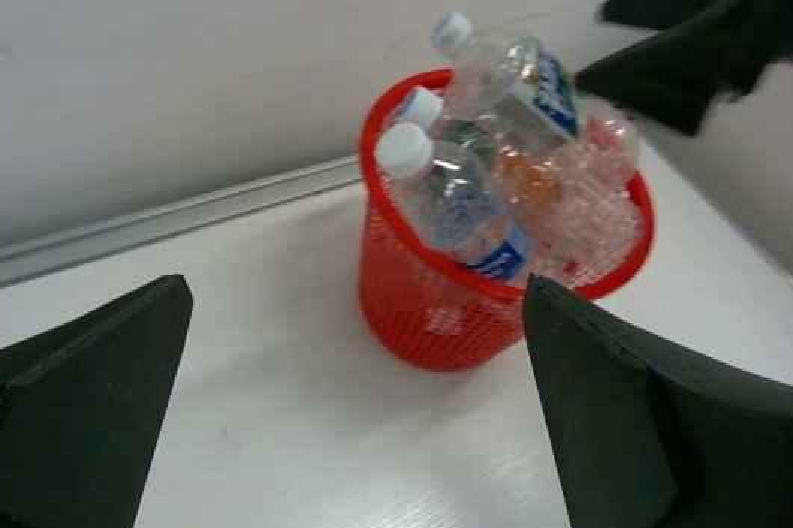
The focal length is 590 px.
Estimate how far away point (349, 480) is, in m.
0.514
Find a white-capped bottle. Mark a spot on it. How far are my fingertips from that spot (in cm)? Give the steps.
Where the fingertips would meet: pixel (350, 289), depth ≈ 14.9 cm
White-capped bottle: pixel (442, 192), depth ≈ 37.1 cm
Forward = object depth − fingertip depth = 37.1 − 14.9 = 22.2 cm
Right of the fingertips ≈ 4.8 cm
Down from the fingertips ≈ -3.4 cm
Distance = √(forward² + right² + down²) = √(22.2² + 4.8² + (-3.4)²) = 23.0 cm
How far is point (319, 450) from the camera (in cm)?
52.4
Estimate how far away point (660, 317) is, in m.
0.706
